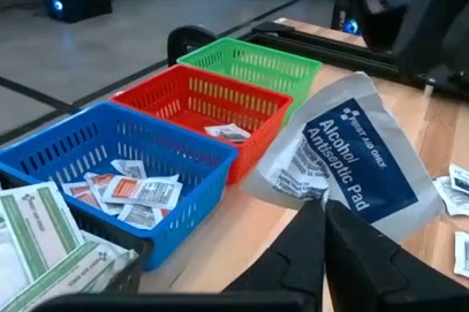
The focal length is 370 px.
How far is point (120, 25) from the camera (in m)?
3.032
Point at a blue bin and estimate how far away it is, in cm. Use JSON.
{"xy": [110, 134], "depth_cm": 35.9}
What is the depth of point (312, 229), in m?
0.084
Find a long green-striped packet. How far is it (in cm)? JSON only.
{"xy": [40, 222], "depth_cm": 22.7}
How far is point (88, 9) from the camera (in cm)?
307.3
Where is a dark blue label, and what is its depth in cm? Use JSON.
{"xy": [342, 138], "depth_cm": 9.7}
